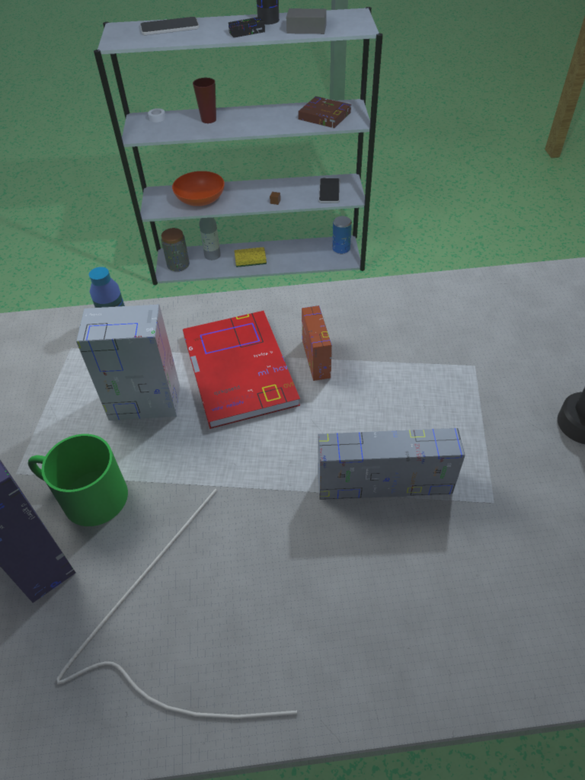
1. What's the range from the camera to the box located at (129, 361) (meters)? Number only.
0.807
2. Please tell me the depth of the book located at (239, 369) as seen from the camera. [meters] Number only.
0.933
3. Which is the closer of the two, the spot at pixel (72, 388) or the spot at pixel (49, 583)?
spot at pixel (49, 583)
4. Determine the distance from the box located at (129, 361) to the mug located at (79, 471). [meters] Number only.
0.163
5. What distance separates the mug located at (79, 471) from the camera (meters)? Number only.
0.825
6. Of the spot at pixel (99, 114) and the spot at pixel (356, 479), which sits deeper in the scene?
spot at pixel (99, 114)
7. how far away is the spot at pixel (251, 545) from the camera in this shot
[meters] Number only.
0.766
